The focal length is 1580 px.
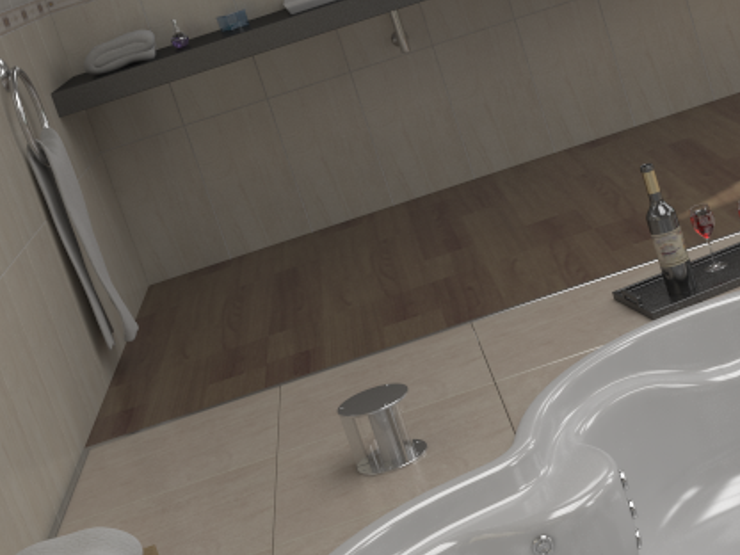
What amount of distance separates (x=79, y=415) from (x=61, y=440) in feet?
0.82

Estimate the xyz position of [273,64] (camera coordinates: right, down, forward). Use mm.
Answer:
(-336, -740, 5475)

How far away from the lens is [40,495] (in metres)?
3.50

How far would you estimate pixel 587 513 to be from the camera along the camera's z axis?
2866 millimetres

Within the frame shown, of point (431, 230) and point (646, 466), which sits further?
point (431, 230)

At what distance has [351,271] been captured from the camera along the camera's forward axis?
4.88 m

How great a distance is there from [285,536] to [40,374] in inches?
40.4

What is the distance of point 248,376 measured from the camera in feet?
13.6

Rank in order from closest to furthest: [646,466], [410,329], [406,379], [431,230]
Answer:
1. [646,466]
2. [406,379]
3. [410,329]
4. [431,230]

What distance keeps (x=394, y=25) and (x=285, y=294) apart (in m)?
1.01

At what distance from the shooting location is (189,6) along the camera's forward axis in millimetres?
5416

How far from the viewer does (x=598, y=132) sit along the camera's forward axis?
18.3ft

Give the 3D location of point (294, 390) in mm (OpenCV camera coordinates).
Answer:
(-182, 273, 3896)

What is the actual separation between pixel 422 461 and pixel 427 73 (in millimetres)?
2578

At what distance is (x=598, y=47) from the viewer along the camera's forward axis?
5507 millimetres

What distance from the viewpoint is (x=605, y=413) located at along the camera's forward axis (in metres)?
3.27

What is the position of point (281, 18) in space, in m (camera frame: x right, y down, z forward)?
(-0.28, -0.82, 5.00)

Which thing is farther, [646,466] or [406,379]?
[406,379]

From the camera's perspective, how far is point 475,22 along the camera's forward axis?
215 inches

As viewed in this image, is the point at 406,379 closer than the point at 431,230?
Yes

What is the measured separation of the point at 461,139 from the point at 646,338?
2.26 metres

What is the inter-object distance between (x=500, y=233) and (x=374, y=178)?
0.97m

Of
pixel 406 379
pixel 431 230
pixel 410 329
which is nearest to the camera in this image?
pixel 406 379
